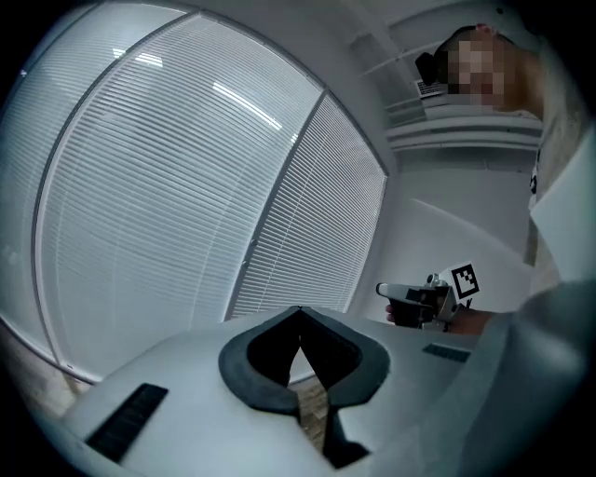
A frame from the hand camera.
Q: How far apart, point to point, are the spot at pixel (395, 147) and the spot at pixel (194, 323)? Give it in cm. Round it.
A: 244 cm
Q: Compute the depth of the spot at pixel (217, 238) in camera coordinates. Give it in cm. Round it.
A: 56 cm
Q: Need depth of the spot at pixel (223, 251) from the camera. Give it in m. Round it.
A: 0.59 m
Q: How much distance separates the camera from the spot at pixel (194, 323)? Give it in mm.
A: 522 mm
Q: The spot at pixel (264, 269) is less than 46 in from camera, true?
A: yep
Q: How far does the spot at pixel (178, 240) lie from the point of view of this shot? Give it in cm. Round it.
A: 47 cm
